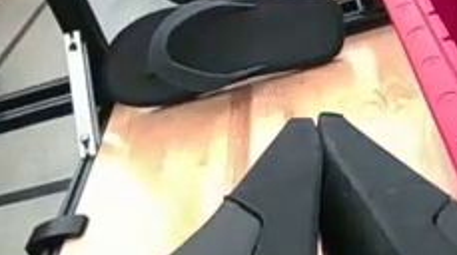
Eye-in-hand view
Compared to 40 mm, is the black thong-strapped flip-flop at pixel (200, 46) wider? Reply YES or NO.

YES.

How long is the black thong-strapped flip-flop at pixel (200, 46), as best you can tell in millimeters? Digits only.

283

